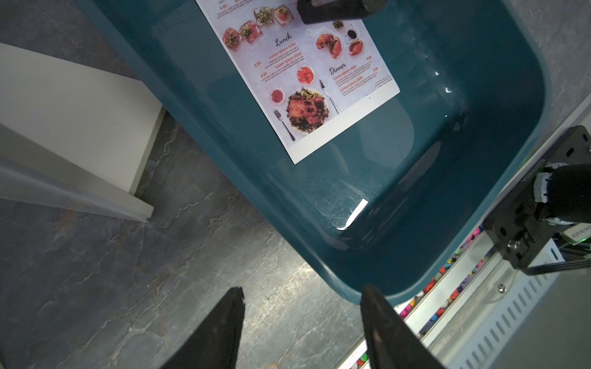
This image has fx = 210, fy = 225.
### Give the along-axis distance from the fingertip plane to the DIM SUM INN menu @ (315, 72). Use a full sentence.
Projected onto the approach axis, the distance from the fingertips to the DIM SUM INN menu @ (315, 72) comes to 0.16 m.

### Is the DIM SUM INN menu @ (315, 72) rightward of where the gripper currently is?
yes

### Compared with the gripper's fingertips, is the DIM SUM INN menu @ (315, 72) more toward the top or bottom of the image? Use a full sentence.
The DIM SUM INN menu @ (315, 72) is closer to the top edge than the gripper's fingertips.

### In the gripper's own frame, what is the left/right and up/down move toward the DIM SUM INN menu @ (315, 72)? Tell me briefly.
It's 0.02 m right and 0.09 m up.

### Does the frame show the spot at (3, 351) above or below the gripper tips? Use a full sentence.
The spot at (3, 351) appears below the gripper tips in the frame.

